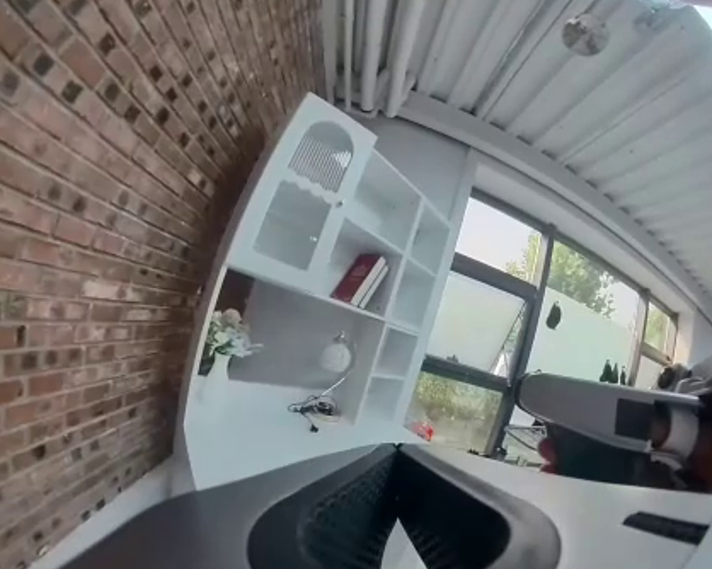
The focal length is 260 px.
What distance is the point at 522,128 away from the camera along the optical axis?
5.177 feet

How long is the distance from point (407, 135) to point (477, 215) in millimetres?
895

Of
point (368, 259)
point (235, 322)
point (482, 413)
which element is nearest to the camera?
point (235, 322)

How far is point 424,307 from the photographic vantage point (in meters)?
1.330

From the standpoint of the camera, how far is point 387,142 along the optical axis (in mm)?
1747

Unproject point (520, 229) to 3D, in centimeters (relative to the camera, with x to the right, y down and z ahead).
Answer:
(148.3, -54.8, 205.5)

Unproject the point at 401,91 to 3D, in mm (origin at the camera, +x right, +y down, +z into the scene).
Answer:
(223, -1153, 1341)

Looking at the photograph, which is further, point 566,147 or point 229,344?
point 566,147

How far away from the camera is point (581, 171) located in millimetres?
1592

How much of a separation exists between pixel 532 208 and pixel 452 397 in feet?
5.905

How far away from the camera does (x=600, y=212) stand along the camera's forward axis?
1600mm

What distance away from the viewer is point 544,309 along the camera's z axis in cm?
191.3

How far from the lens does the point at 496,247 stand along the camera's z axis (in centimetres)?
202.7

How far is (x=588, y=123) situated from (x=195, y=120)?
2205 millimetres

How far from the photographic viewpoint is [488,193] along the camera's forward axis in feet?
6.694

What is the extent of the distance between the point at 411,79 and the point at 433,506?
2.184 m

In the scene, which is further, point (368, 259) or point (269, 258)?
point (368, 259)

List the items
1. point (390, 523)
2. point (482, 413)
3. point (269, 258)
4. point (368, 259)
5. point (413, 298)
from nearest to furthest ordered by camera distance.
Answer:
point (390, 523) < point (269, 258) < point (368, 259) < point (413, 298) < point (482, 413)

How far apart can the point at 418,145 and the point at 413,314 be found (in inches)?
49.68

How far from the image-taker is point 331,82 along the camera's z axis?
1524 mm

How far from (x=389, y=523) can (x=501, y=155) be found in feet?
7.309

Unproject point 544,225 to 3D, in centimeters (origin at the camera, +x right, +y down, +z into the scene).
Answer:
(172.9, -60.1, 200.5)

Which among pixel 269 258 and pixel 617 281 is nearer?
pixel 269 258
